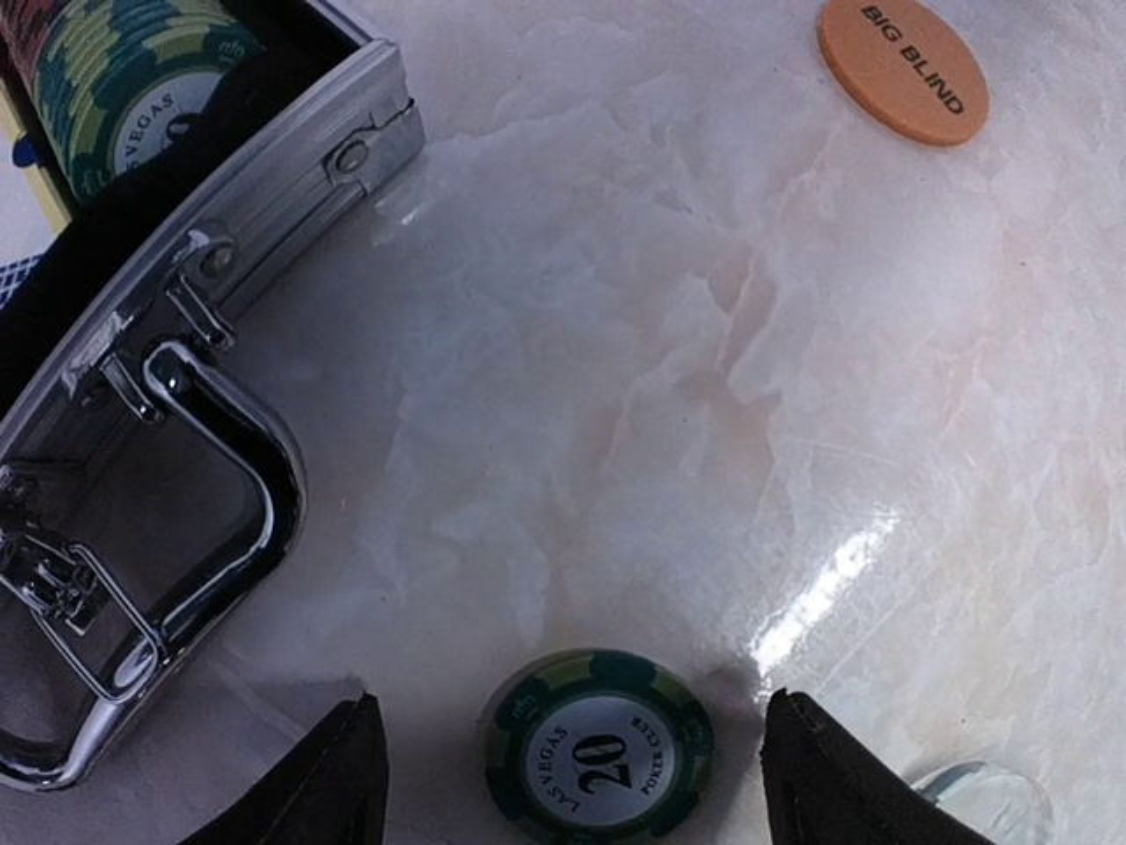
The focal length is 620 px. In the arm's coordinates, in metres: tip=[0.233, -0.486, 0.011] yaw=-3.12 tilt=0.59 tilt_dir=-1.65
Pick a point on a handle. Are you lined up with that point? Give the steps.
Handle: at (189, 388)
Where the gripper would land: (571, 725)
Error right in the picture ≈ -0.054 m
Error up in the picture ≈ 0.054 m
Picture right, in the arm's axes = (cos(yaw), sin(yaw)) = (cos(-3.12), sin(-3.12)) = (-1.000, -0.022)
Picture up, in the arm's axes = (-sin(yaw), cos(yaw)) = (0.022, -1.000)
Move = error right · picture right + error up · picture up = -0.054 · (-1.000, -0.022) + 0.054 · (0.022, -1.000) = (0.055, -0.053) m
New position = tip + move = (0.233, -0.486) + (0.055, -0.053) = (0.288, -0.539) m
Length of the move = √(0.055² + (-0.053)²) = 0.076 m
Lined up (within 0.02 m)? 0.076 ≥ 0.02, so no
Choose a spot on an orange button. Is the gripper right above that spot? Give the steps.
Orange button: at (905, 66)
Where the gripper would land: (571, 725)
Error right in the picture ≈ 0.083 m
Error up in the picture ≈ 0.135 m
Picture right, in the arm's axes = (cos(yaw), sin(yaw)) = (cos(-3.12), sin(-3.12)) = (-1.000, -0.022)
Picture up, in the arm's axes = (-sin(yaw), cos(yaw)) = (0.022, -1.000)
Move = error right · picture right + error up · picture up = 0.083 · (-1.000, -0.022) + 0.135 · (0.022, -1.000) = (-0.080, -0.137) m
New position = tip + move = (0.233, -0.486) + (-0.080, -0.137) = (0.153, -0.623) m
Length of the move = √((-0.080)² + (-0.137)²) = 0.159 m
Lined up (within 0.02 m)? 0.159 ≥ 0.02, so no
